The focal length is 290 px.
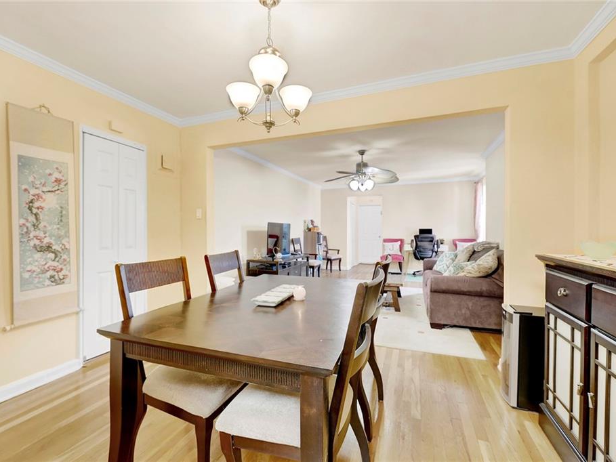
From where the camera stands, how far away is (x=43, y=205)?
7.01ft

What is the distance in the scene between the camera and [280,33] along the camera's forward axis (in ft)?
6.27

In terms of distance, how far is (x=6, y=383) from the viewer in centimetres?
195

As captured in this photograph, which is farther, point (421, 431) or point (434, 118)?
point (434, 118)

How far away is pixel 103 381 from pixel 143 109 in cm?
259

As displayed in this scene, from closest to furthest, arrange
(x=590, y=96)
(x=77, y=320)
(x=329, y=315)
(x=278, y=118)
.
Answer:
(x=329, y=315) < (x=590, y=96) < (x=77, y=320) < (x=278, y=118)

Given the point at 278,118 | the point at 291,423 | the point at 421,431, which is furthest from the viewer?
the point at 278,118

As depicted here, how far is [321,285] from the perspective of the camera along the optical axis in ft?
6.78

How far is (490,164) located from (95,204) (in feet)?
18.0

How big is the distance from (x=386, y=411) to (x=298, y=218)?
5.52 meters

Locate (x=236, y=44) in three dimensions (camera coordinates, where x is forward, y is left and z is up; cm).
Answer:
(203, 51, 132)

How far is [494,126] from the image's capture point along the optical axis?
371 cm

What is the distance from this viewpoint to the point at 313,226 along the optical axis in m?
7.63

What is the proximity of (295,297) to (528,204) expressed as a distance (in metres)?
1.93

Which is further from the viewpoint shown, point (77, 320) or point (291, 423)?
point (77, 320)

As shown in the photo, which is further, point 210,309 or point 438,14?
point 438,14

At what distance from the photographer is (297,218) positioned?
7.07 metres

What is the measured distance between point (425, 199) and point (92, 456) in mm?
7910

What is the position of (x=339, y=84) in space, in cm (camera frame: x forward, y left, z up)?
(261, -28, 133)

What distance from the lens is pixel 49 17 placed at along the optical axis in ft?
5.77

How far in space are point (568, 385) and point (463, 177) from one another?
670cm

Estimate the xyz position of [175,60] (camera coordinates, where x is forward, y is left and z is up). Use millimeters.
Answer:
(2227, 1041, 1333)

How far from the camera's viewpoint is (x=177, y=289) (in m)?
3.41
